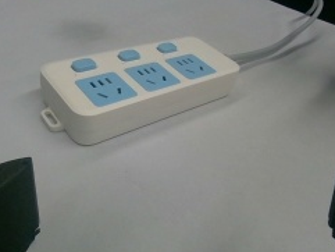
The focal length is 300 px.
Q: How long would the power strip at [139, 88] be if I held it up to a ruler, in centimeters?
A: 16.9
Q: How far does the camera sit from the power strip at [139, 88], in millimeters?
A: 227
